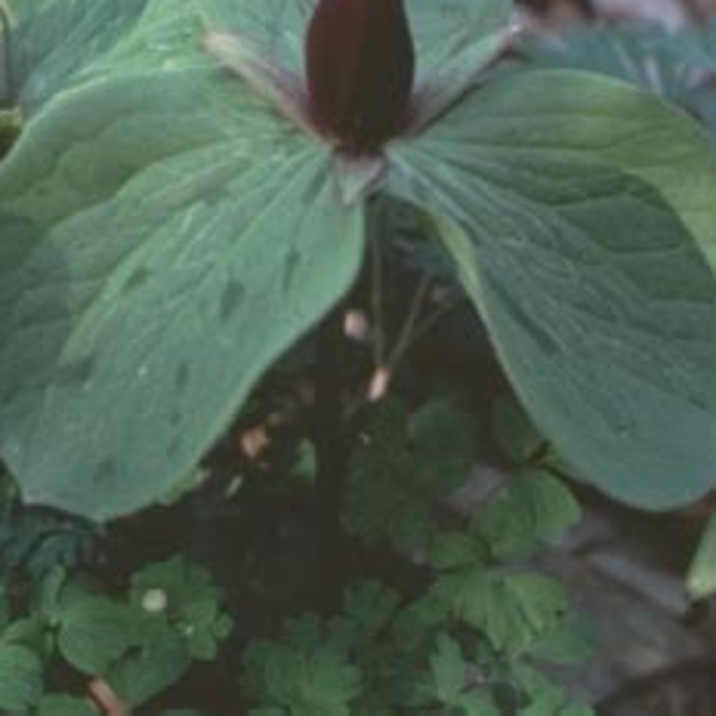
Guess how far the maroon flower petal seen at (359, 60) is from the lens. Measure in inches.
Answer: The maroon flower petal seen at (359, 60) sits about 20 in away.
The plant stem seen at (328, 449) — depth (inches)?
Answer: It's roughly 22 in from the lens.
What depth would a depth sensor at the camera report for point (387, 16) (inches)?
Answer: Its depth is about 20 in.
